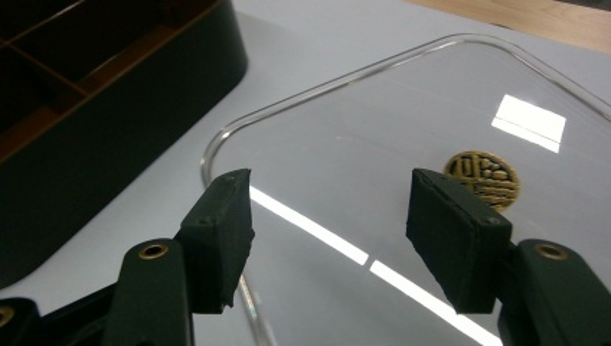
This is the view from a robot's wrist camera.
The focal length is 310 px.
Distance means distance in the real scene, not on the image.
distance point (287,38) to point (313,87): 7.0cm.
point (460,26) / point (107,152) distance: 28.1cm.
point (460,26) depth (from camera): 26.0cm.
point (598,247) distance from lens: 15.5cm.
point (287,38) distance from lens: 27.7cm.
point (313,87) camera range: 24.0cm.
